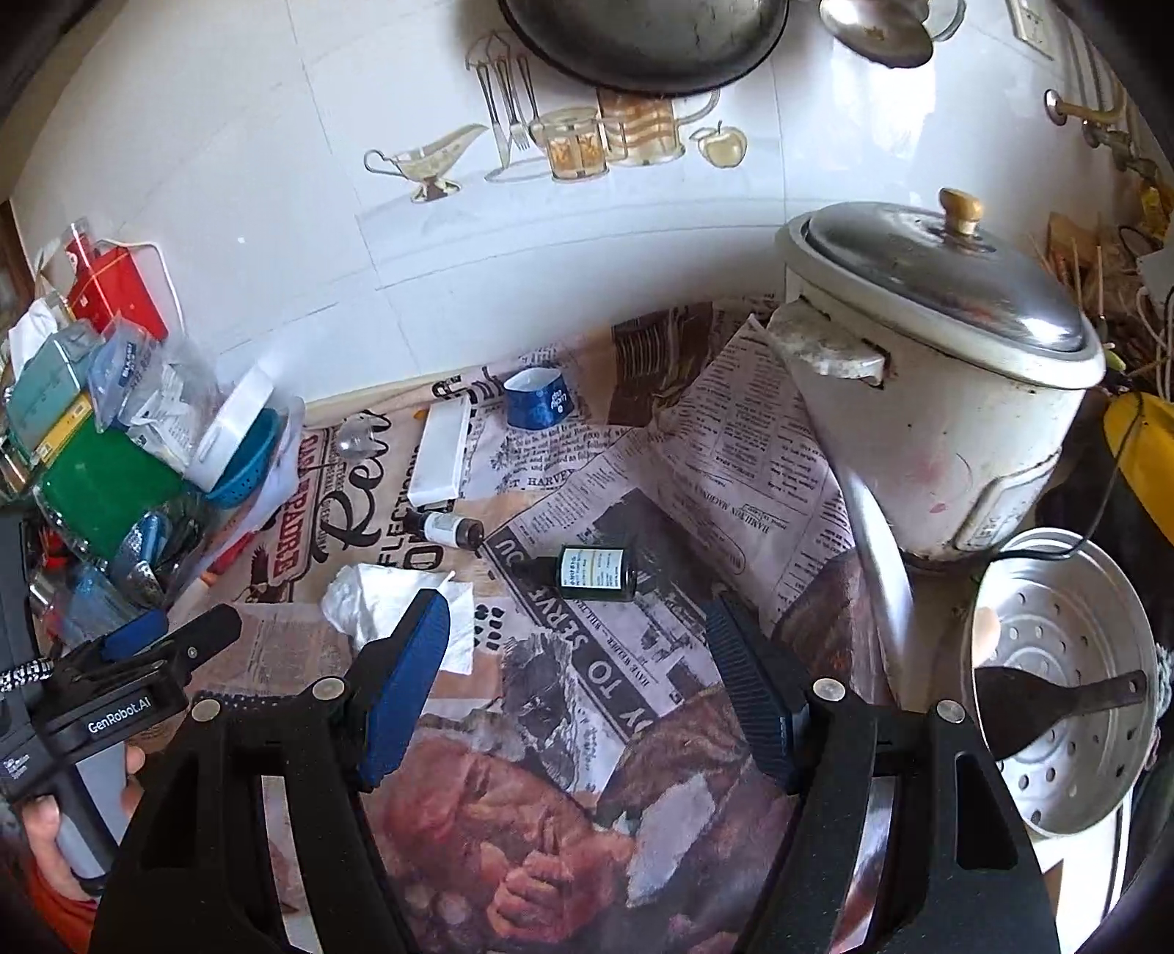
Query: To slide the white rice cooker toward the blue cup, which way do I push it, right or left, from the camera's view?
Result: left
Query: Which way, left or right, should you tell someone standing behind the camera and facing the same way to turn so the white rice cooker is straight ahead?
Result: right
Query: If the picture were flipped upside down, would the white rice cooker be above the green dropper bottle seen at (588, 573)?
Result: no
